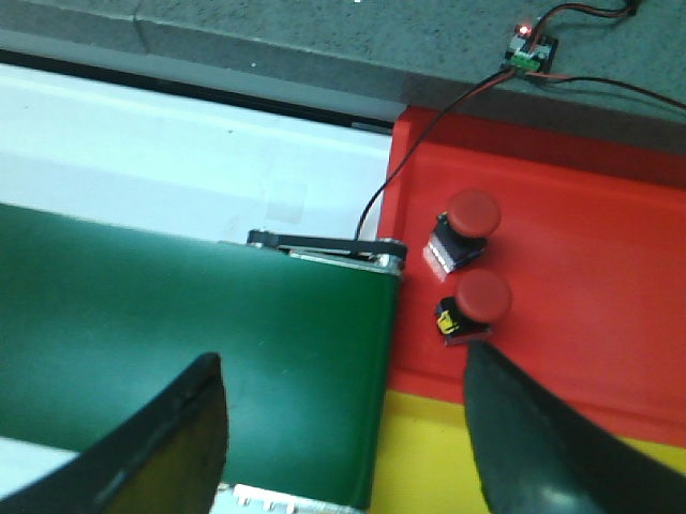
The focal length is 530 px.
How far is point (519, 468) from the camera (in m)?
0.085
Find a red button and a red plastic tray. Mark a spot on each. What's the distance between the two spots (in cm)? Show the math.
Red button: at (473, 208), depth ≈ 37.5 cm
Red plastic tray: at (586, 246), depth ≈ 45.1 cm
Offset in the image plane ≈ 11.8 cm
Depth offset = 45.1 − 37.5 = 7.6 cm
Distance = √(offset in the image plane² + depth offset²) = √(11.8² + 7.6²) = 14.0 cm
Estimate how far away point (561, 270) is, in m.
0.441
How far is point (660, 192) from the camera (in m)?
0.474
